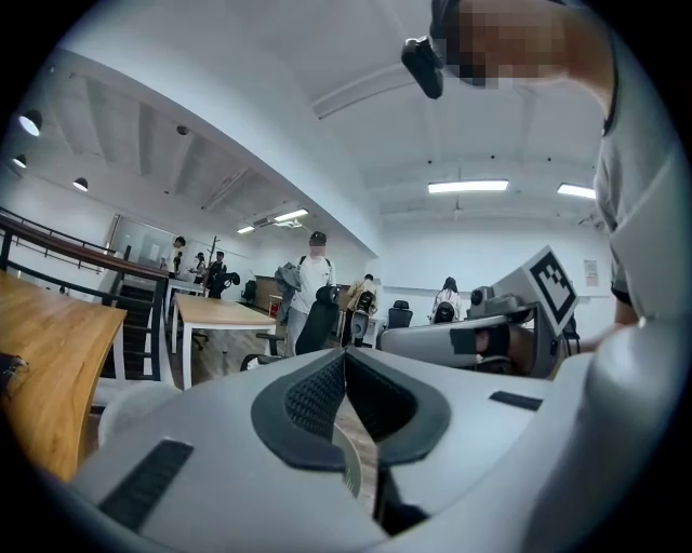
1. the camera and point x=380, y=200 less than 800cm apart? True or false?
true
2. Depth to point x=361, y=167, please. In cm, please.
Approximately 259cm.
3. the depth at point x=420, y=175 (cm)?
249cm from the camera.
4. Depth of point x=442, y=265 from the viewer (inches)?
The depth is 123in.
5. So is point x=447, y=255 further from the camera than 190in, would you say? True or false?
false
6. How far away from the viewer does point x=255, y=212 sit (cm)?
Maybe 458cm.
